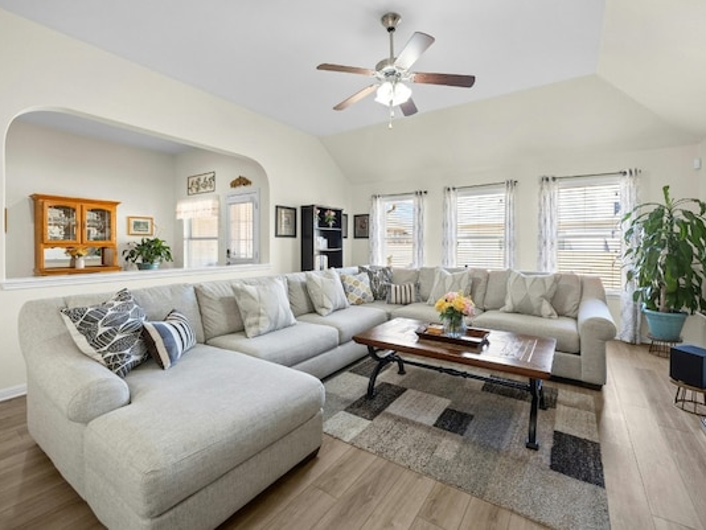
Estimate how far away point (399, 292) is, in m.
4.312
